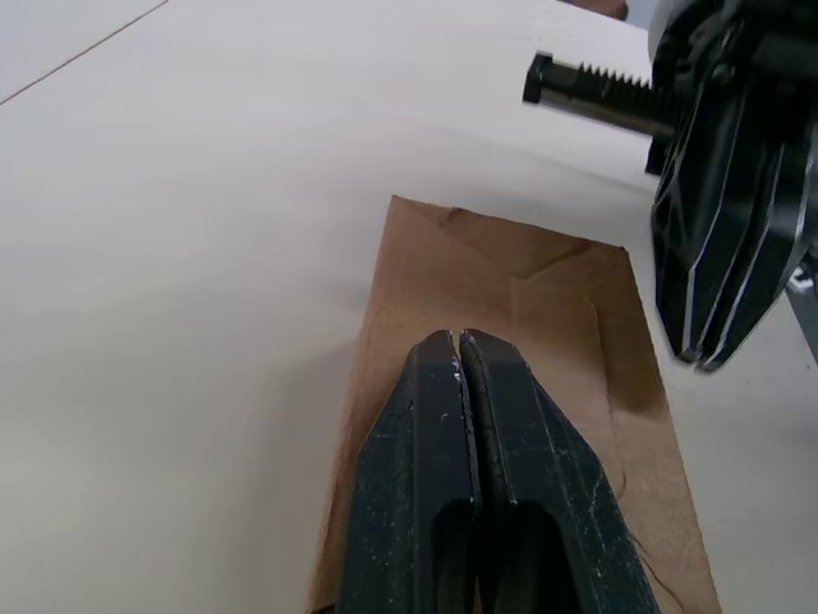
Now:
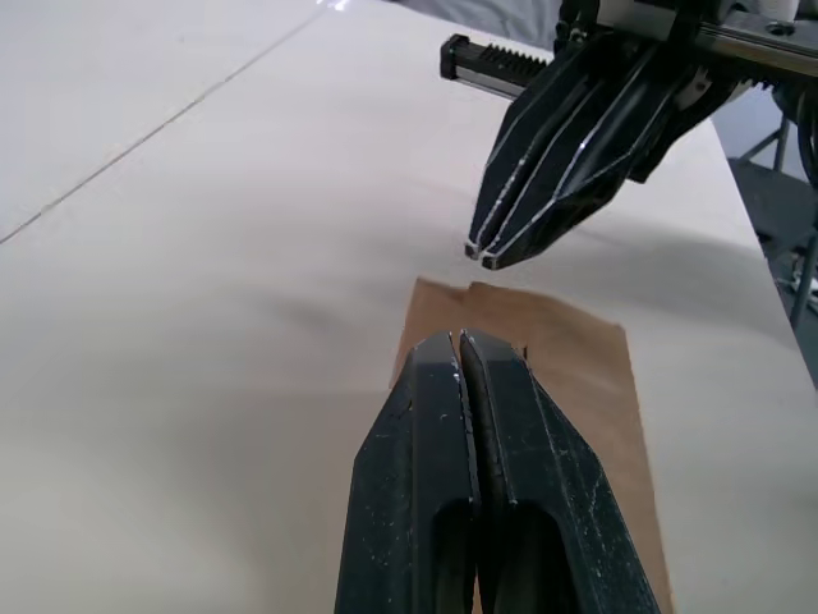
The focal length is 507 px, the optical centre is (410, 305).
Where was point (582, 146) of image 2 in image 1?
moved
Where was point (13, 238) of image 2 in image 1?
out of view
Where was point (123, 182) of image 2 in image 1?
[76, 104]
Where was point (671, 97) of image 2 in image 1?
moved
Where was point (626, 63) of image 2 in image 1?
out of view
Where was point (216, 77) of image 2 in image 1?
out of view
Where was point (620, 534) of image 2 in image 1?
on the gripper
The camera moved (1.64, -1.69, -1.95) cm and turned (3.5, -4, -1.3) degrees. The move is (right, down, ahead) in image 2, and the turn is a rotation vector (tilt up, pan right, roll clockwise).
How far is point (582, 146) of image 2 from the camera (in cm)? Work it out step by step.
In image 1: it moved, so can't triangulate
Depth by eye ≈ 10.8 cm
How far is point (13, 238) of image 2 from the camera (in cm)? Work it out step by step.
In image 1: out of view, so can't triangulate
Depth by eye ≈ 22.9 cm
